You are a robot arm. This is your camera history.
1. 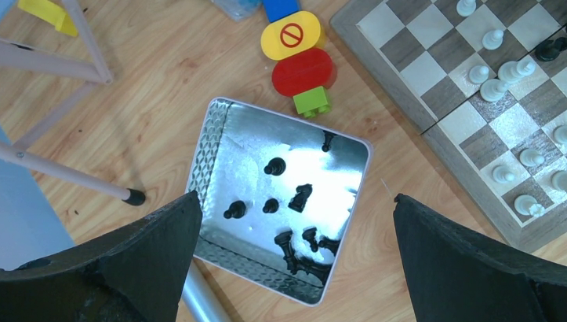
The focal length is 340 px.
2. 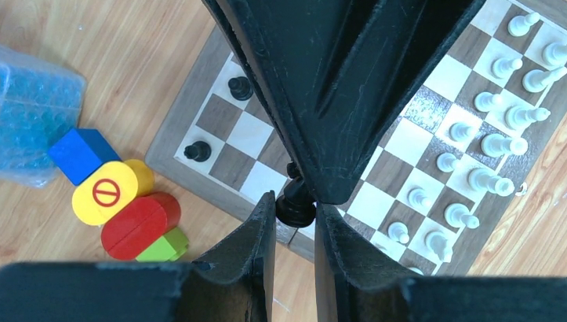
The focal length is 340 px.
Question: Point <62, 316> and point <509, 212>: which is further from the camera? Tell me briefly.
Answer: Point <509, 212>, I'd say.

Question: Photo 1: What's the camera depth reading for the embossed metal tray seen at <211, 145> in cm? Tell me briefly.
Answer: Roughly 38.6 cm from the viewpoint.

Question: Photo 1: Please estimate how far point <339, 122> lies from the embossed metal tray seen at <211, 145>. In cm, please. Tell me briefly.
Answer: Best guess: 14.5 cm.

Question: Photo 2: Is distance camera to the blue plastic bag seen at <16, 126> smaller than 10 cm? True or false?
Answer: false

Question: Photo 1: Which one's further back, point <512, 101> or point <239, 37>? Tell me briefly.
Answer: Point <239, 37>, by depth.

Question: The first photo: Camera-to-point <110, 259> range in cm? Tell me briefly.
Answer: 8.0 cm, roughly.

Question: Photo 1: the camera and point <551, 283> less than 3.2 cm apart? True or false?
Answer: false

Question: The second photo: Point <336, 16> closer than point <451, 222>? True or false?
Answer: true

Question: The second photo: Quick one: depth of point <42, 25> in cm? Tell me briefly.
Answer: 32.0 cm.

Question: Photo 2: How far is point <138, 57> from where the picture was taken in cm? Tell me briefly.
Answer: 31.5 cm.

